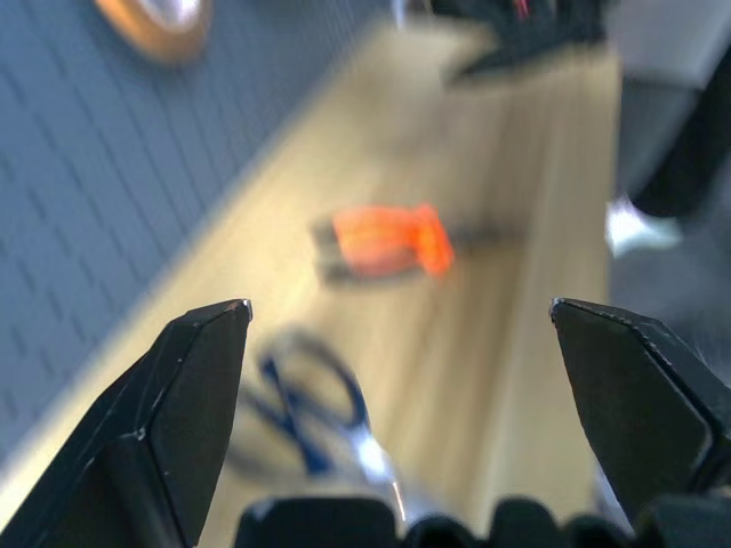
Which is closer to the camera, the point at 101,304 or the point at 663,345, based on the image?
the point at 663,345

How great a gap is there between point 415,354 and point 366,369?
33 mm

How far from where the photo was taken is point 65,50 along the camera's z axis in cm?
23.8

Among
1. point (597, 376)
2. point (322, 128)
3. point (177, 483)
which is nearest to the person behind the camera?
point (177, 483)

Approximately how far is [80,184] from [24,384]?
4.82 inches

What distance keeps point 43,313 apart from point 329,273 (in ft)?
0.593

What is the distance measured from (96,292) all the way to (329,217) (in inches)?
6.85

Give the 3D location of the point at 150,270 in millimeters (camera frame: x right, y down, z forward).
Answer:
(-154, -5, 323)

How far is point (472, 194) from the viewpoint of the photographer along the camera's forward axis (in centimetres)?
38.2

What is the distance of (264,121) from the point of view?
439 mm

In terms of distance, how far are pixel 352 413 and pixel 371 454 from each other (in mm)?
27

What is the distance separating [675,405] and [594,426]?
0.080 feet

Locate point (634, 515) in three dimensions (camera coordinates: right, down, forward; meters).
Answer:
(0.045, 0.040, 0.075)

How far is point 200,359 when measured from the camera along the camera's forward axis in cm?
7.7

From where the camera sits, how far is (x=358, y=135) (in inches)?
17.04

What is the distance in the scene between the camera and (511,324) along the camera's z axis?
31.0 cm

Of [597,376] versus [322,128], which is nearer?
[597,376]

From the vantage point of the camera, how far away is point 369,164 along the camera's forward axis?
0.407 m

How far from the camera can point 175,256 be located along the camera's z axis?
33.4cm

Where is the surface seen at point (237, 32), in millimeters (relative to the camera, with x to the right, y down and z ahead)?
(-105, -201, 368)

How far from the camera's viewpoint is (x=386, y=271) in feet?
1.096

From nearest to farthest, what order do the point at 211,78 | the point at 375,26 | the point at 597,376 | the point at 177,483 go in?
the point at 177,483 < the point at 597,376 < the point at 211,78 < the point at 375,26

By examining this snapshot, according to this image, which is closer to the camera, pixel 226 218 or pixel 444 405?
pixel 444 405
